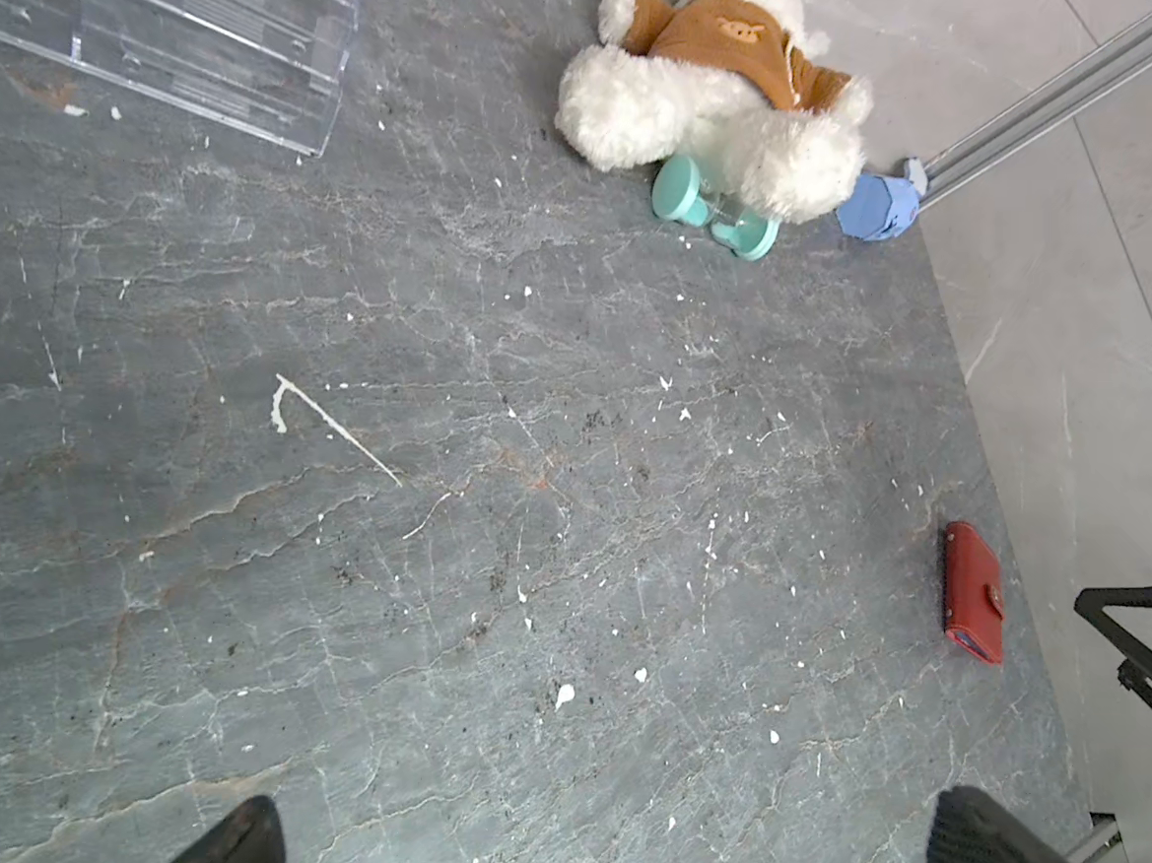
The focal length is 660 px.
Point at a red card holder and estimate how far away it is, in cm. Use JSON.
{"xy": [974, 578], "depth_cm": 61.0}
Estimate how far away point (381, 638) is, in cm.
28.7
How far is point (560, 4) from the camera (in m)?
0.504
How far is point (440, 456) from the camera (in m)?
0.331
